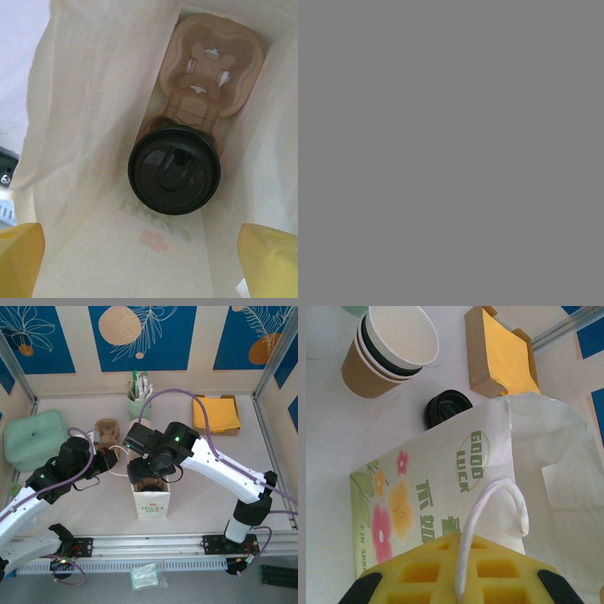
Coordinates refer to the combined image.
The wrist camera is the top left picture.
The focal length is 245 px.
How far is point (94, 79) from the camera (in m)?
0.137
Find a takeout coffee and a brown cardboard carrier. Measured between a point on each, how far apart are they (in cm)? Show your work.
Takeout coffee: at (174, 169), depth ≈ 22.4 cm
Brown cardboard carrier: at (210, 68), depth ≈ 31.9 cm
Gap across the image ≈ 13.9 cm
Depth gap = 31.9 - 22.4 = 9.5 cm
Distance = √(gap across the image² + depth gap²) = √(13.9² + 9.5²) = 16.8 cm
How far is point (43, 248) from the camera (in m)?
0.096
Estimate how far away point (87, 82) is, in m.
0.130
